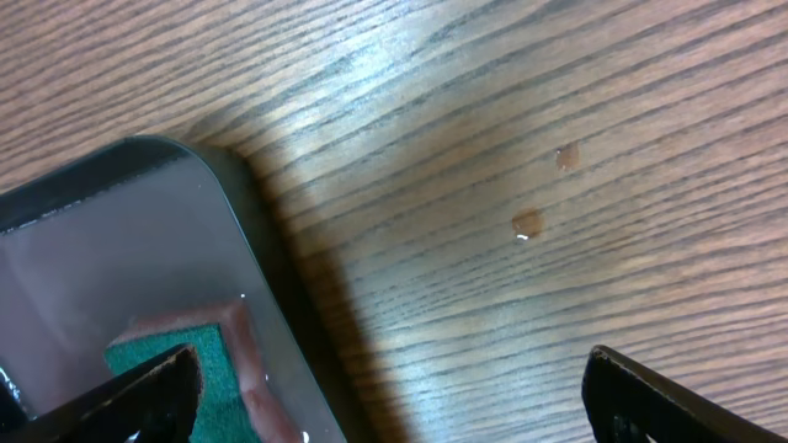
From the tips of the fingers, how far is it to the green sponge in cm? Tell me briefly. The gap between the jaw tips and the green sponge is about 12.0 cm.
